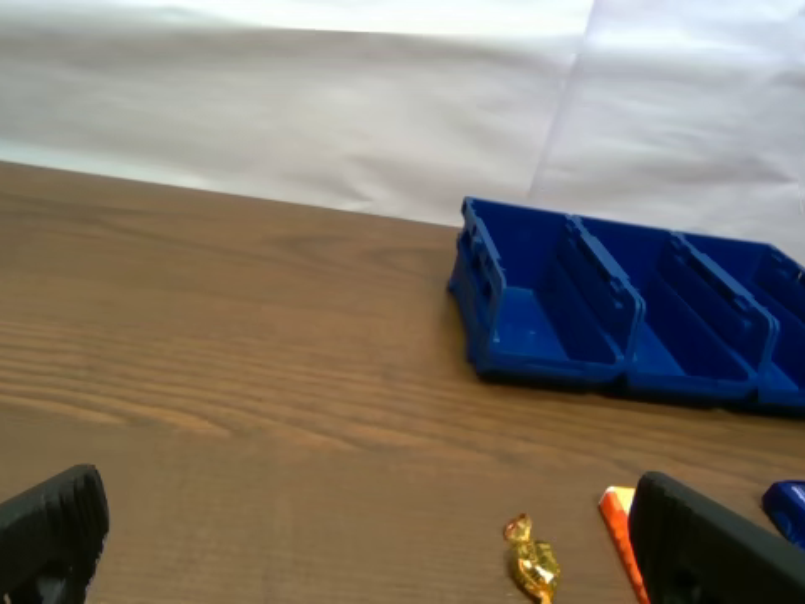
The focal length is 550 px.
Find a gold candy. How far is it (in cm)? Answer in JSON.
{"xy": [534, 567], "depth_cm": 26.7}
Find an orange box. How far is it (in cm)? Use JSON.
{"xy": [616, 500], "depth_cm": 31.7}
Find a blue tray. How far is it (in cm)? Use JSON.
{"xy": [609, 316], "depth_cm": 38.1}
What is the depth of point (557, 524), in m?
0.303
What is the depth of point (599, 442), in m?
0.365
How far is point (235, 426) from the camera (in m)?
0.326
